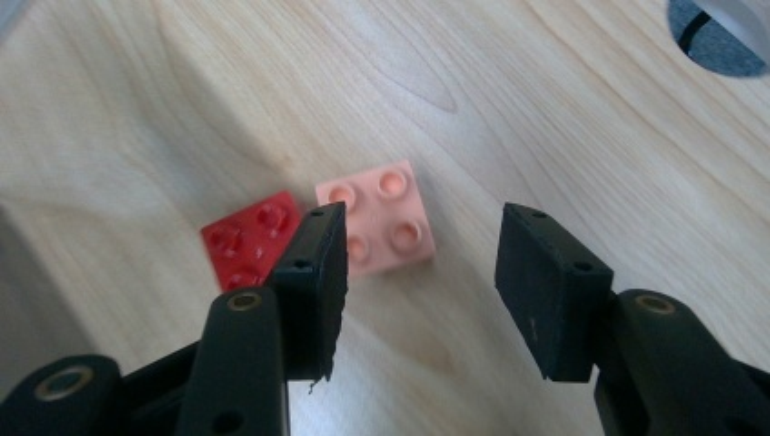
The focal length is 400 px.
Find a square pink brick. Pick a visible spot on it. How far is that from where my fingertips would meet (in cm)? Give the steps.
Where the fingertips would meet: at (415, 240), depth ~ 11.2 cm
Square pink brick: at (389, 229), depth ~ 12.3 cm
Forward = object depth - fingertip depth = 12.3 - 11.2 = 1.1 cm
Right of the fingertips ~ -0.7 cm
Down from the fingertips ~ -0.3 cm
Distance = sqrt(forward**2 + right**2 + down**2) = sqrt(1.1**2 + (-0.7)**2 + (-0.3)**2) = 1.3 cm
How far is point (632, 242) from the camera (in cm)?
13.5
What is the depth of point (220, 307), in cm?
6.8
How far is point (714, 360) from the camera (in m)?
0.056
